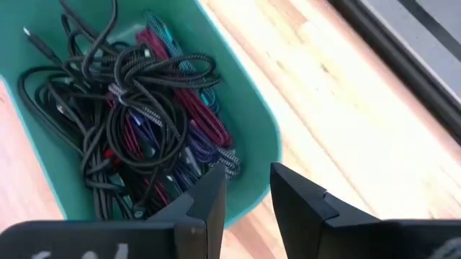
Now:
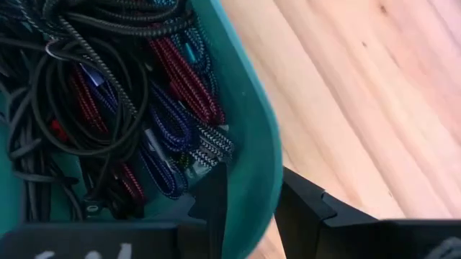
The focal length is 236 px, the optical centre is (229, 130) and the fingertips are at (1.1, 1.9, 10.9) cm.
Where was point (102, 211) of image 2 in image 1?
[146, 215]
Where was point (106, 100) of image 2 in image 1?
[145, 135]
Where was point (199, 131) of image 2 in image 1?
[220, 147]
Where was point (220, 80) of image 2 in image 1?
[226, 117]
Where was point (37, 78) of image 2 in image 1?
[110, 117]
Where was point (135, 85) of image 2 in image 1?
[177, 119]
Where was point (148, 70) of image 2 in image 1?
[184, 110]
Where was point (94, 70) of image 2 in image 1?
[139, 114]
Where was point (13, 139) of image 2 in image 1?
[87, 162]
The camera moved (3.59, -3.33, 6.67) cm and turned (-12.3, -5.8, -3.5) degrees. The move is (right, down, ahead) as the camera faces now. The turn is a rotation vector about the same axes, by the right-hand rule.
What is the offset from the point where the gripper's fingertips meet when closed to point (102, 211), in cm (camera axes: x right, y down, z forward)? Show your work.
Match in image 1: (146, 215)
Lens distortion: small
Without the rotation = (146, 215) rotated by (12.3, 5.8, 3.5) degrees = (172, 155)
Shift in x = 172 - 102 = 70 px
Pixels from centre = 172 - 229 = -57 px
Depth = (focal length · move right - pixels from centre · move ahead) / shift = (236 · 3.59 - (-57) · 6.67) / 70 = (847.24 - (-380.19)) / 70 = 1227.43 / 70 = 17.5 cm
Right of the camera = (x - centre x) · depth / focal length = (102 - 229) · 17.5 / 236 = -9.4 cm
Down from the camera = (y - centre y) · depth / focal length = (211 - 130) · 17.5 / 236 = 6.0 cm
From the fingertips = (right, down, depth) - fingertips = (-9.4, 6.0, 17.5) - (1.1, 1.9, 10.9) = (-10.5, 4.1, 6.6) cm
Between the fingers? no
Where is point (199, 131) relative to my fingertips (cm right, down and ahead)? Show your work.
Match in image 1: (220, 147)
Lens distortion: small
Without the rotation = (220, 147) rotated by (12.3, 5.8, 3.5) degrees = (245, 96)
Shift in x = 245 - 199 = 46 px
Pixels from centre = 245 - 229 = 16 px
Depth = (focal length · move right - pixels from centre · move ahead) / shift = (236 · 3.59 - 16 · 6.67) / 46 = (847.24 - 106.72) / 46 = 740.52 / 46 = 16.1 cm
Right of the camera = (x - centre x) · depth / focal length = (199 - 229) · 16.1 / 236 = -2.0 cm
Down from the camera = (y - centre y) · depth / focal length = (131 - 130) · 16.1 / 236 = 0.1 cm
From the fingertips = (right, down, depth) - fingertips = (-2.0, 0.1, 16.1) - (1.1, 1.9, 10.9) = (-3.1, -1.8, 5.2) cm
Between the fingers? no
